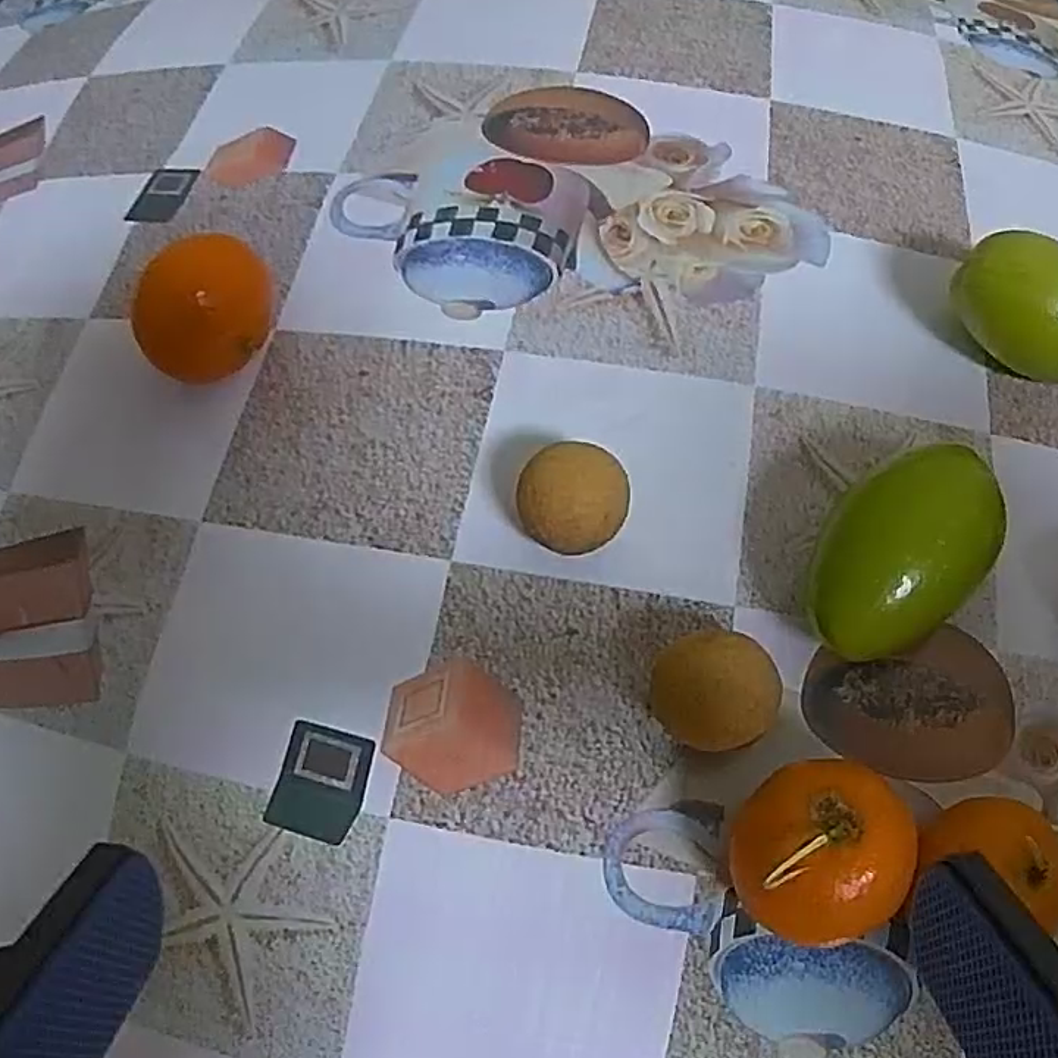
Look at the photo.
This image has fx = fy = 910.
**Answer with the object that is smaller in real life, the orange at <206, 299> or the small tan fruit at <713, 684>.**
The small tan fruit

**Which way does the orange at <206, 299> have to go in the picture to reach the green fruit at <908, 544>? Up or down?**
Down

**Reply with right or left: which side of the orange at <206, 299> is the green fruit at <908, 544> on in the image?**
Right

